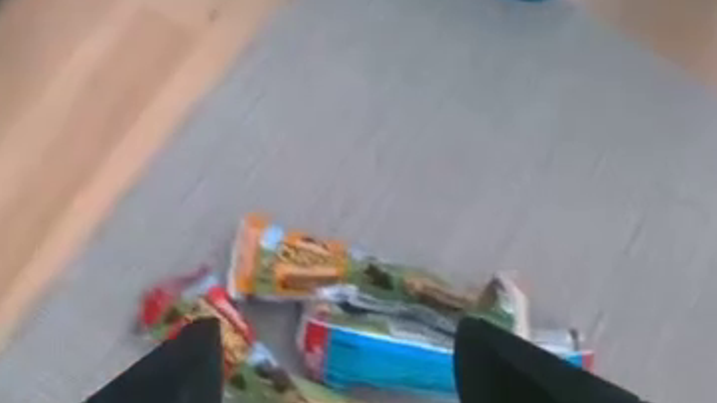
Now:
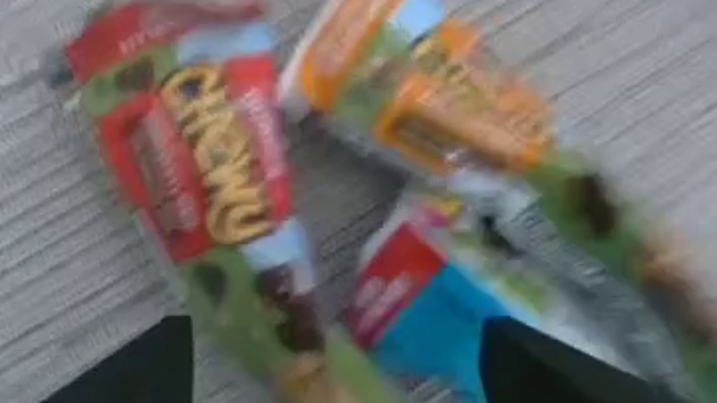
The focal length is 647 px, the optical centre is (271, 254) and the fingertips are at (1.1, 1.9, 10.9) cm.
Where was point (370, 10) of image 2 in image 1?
[252, 243]
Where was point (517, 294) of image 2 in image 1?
[373, 329]
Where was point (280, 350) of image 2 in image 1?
[277, 395]
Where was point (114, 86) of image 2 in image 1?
[163, 323]
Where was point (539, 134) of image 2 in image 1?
[344, 260]
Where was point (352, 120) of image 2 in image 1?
[265, 291]
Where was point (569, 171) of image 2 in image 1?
[361, 269]
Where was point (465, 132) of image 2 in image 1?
[312, 274]
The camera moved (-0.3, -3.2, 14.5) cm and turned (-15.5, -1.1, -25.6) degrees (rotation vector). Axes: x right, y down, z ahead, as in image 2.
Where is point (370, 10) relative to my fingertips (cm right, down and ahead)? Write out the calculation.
In image 1: (252, 243)
Lens distortion: small
Corrected for the turn = (252, 243) rotated by (15.5, 1.1, 25.6) degrees = (310, 64)
Disparity in x = 310 - 370 = -60 px
Pixels from centre = 310 - 271 = 39 px
Depth = (focal length * move right - pixels from centre * move ahead) / disparity = (647 * (-0.3) - 39 * 14.5) / (-60) = (-194.1 - 565.5) / (-60) = -759.6 / (-60) = 12.7 cm
Right of the camera = (x - centre x) * depth / focal length = (370 - 271) * 12.7 / 647 = 1.9 cm
Down from the camera = (y - centre y) * depth / focal length = (10 - 254) * 12.7 / 647 = -4.8 cm
From the fingertips = (right, down, depth) - fingertips = (1.9, -4.8, 12.7) - (1.1, 1.9, 10.9) = (0.8, -6.7, 1.8) cm
If I closed now, would that point be between the fingertips? no
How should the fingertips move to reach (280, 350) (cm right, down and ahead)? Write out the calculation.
In image 1: (277, 395)
Lens distortion: small
Corrected for the turn = (277, 395) rotated by (15.5, 1.1, 25.6) degrees = (267, 215)
Disparity in y = 215 - 350 = -135 px
Pixels from centre = 215 - 254 = -39 px
Depth = (focal length * move down - pixels from centre * move ahead) / disparity = (647 * (-3.2) - (-39) * 14.5) / (-135) = (-2070.4 - (-565.5)) / (-135) = -1504.9 / (-135) = 11.1 cm
Right of the camera = (x - centre x) * depth / focal length = (280 - 271) * 11.1 / 647 = 0.2 cm
Down from the camera = (y - centre y) * depth / focal length = (350 - 254) * 11.1 / 647 = 1.6 cm
From the fingertips = (right, down, depth) - fingertips = (0.2, 1.6, 11.1) - (1.1, 1.9, 10.9) = (-0.9, -0.3, 0.2) cm
If I closed now, would that point be between the fingertips? yes
